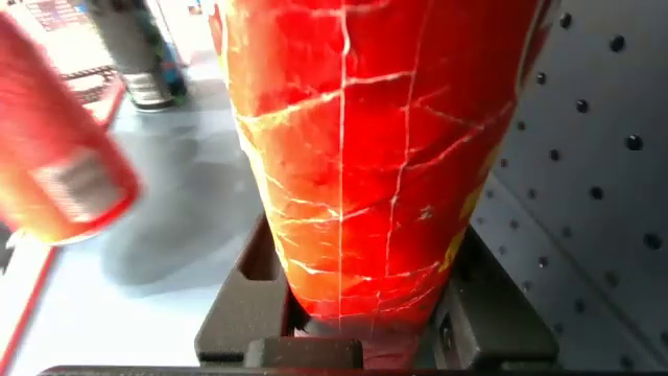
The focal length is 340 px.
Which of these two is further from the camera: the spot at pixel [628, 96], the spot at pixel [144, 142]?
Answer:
The spot at pixel [144, 142].
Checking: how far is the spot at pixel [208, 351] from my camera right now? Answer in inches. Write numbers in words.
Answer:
Three inches.
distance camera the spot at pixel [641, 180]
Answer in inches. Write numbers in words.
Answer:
Five inches.
